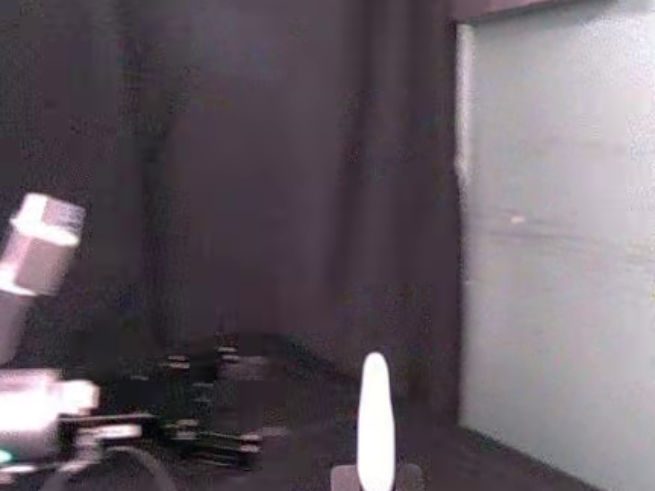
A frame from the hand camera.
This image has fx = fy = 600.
Identify whichever of the spot at <422, 82> and the spot at <546, 6> lies farther from the camera.
The spot at <422, 82> is the farther one.

Identify whichever of the spot at <398, 287> and the spot at <572, 162> lies farther from the camera.
The spot at <398, 287> is the farther one.

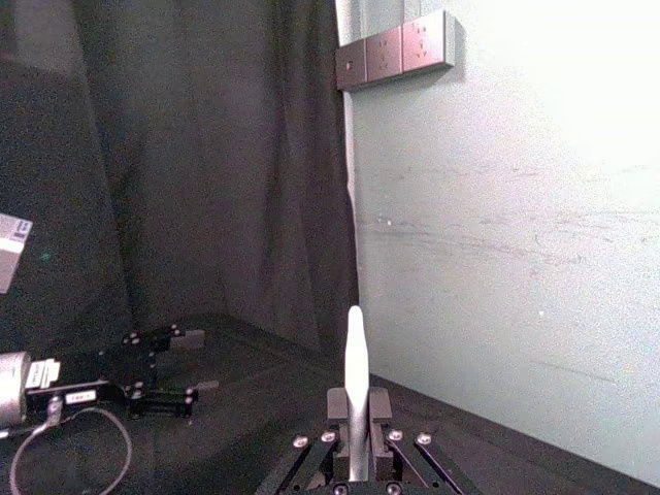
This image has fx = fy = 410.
Identify whichever of the spot at <172, 253> and the spot at <79, 428> lies farther from the camera.
The spot at <172, 253> is the farther one.

Identify whichever of the spot at <331, 92> and the spot at <520, 221> lies farther from the camera.
The spot at <331, 92> is the farther one.

